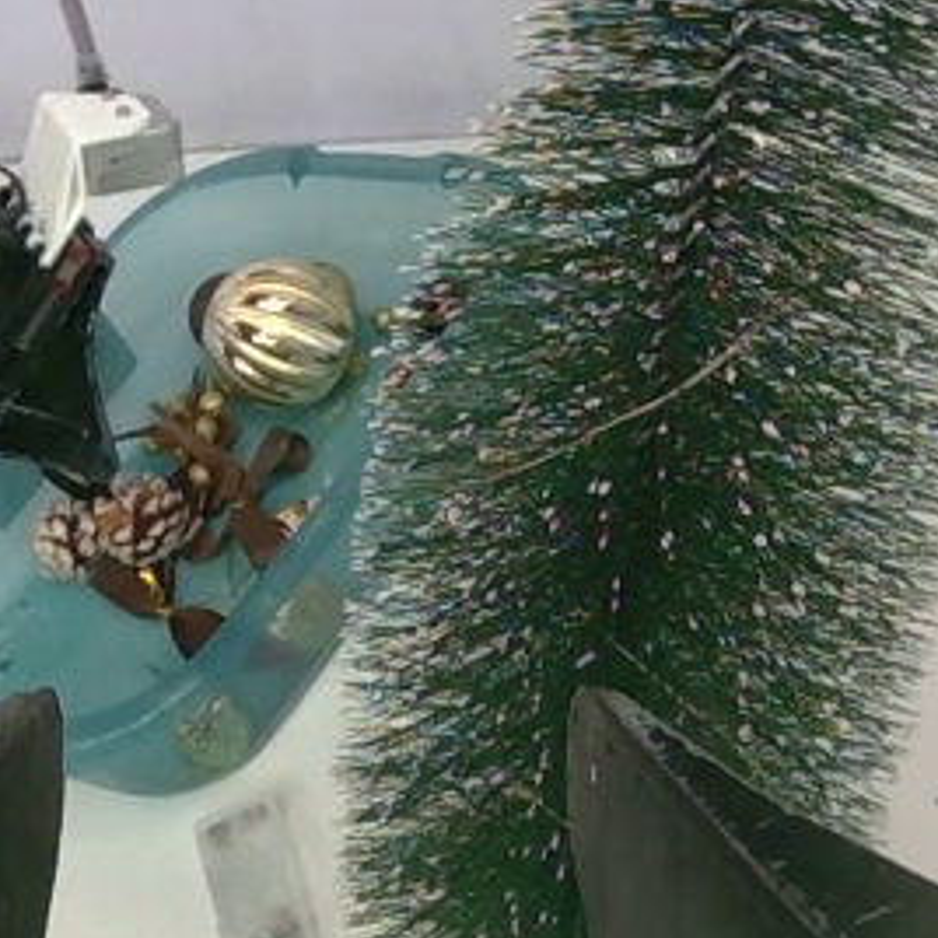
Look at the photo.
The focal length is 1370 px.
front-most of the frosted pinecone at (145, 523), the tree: The tree
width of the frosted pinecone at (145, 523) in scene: 4.4 cm
